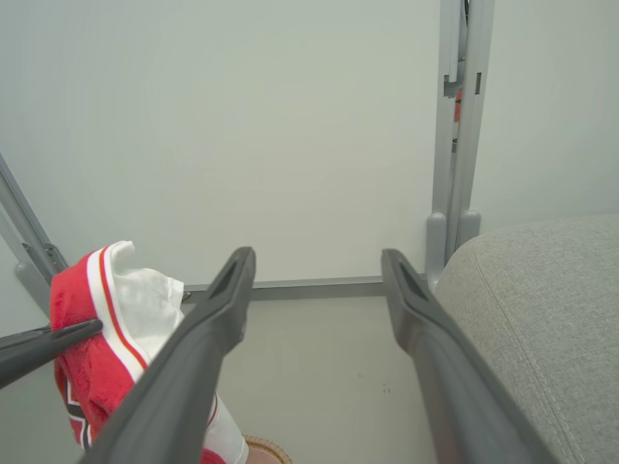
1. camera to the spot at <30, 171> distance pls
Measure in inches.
Approximately 27.5 inches.
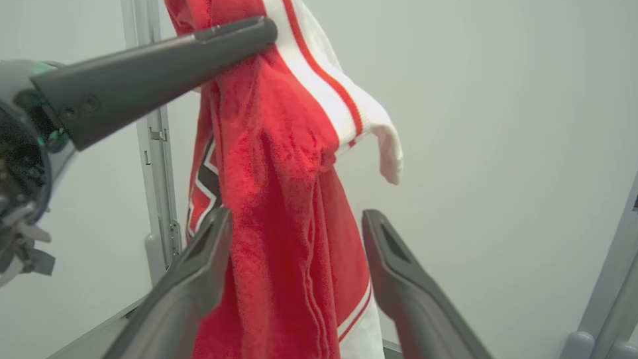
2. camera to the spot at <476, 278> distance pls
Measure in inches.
Approximately 25.0 inches.
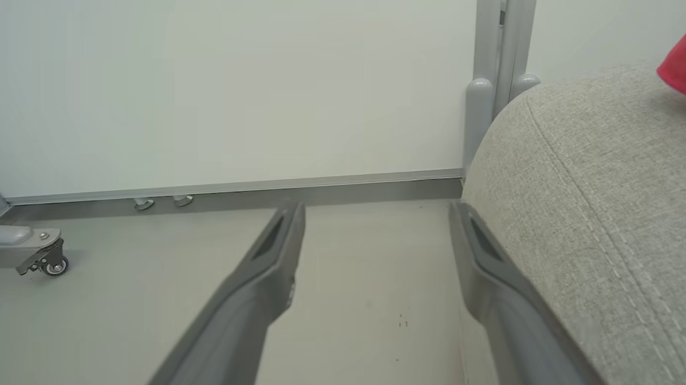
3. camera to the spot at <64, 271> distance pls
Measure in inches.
Approximately 26.3 inches.
